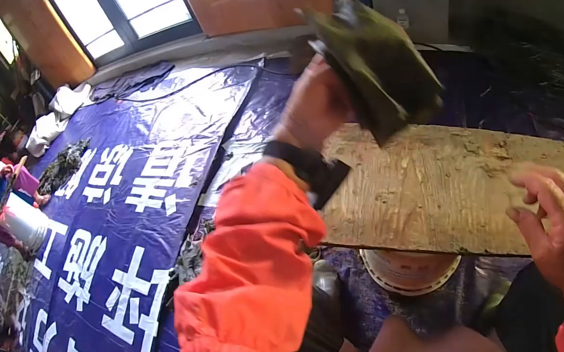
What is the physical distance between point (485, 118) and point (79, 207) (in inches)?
90.63

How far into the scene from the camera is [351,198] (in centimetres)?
55.8

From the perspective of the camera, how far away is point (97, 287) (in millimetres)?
1187

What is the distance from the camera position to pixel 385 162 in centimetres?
58.2

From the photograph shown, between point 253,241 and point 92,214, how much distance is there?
1683mm

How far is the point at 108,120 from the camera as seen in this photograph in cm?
212.5

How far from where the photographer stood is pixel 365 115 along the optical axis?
0.318 m

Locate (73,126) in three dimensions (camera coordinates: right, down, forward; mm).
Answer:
(-2138, -530, 2410)

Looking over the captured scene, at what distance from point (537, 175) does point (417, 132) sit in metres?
0.421

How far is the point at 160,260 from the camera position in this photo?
44.87 inches

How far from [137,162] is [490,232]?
1694 millimetres

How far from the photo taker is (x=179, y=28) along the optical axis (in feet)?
6.868

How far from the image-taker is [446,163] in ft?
1.755

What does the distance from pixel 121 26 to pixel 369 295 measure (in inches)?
114.25

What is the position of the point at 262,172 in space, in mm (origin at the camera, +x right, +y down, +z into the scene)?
(-20, -4, 318)

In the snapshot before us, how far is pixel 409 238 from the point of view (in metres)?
0.474

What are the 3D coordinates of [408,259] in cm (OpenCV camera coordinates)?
(25.9, 17.3, 55.5)

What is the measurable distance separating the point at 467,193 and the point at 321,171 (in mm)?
326
